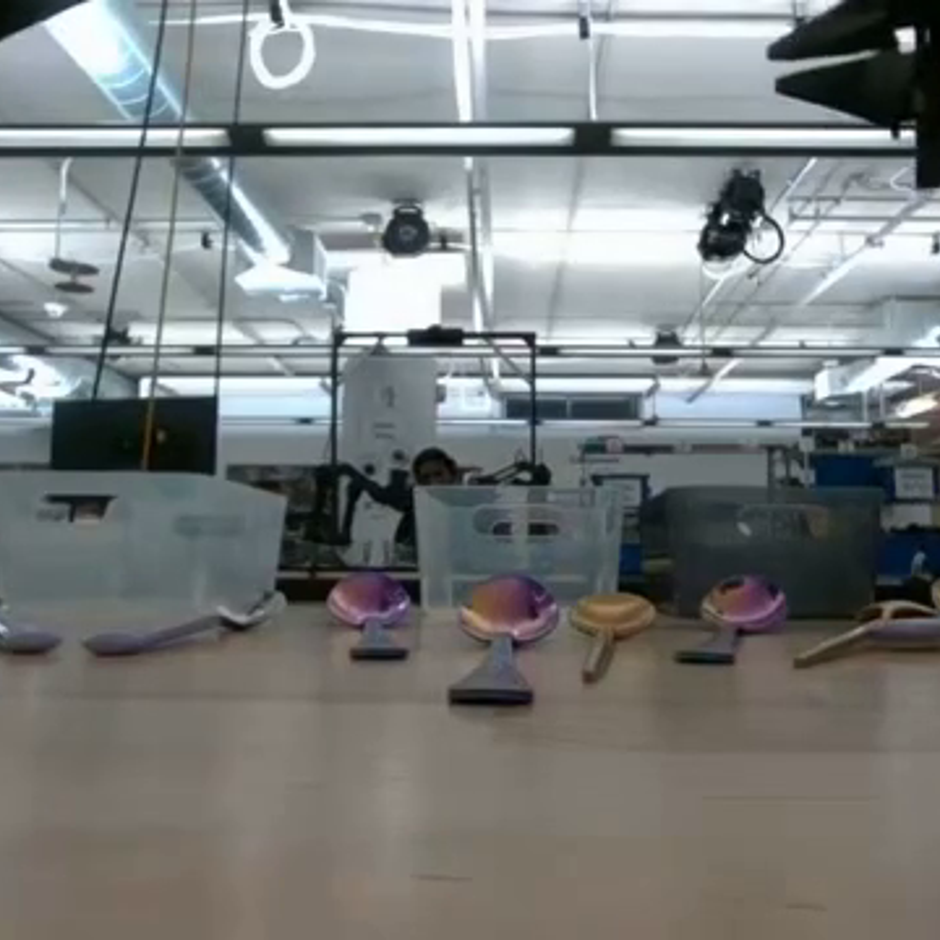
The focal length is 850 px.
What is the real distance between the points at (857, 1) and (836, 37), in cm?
2.9
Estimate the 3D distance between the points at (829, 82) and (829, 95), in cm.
1.2
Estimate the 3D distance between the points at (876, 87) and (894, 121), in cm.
2.3
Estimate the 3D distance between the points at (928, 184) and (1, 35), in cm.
53.0
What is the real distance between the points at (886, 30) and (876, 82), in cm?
5.2
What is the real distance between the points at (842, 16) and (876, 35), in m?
0.032
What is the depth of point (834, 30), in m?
0.472
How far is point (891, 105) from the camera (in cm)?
48.8
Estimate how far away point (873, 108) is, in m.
0.496
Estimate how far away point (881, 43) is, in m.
0.459
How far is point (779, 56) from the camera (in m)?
0.499
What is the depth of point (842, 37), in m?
0.468
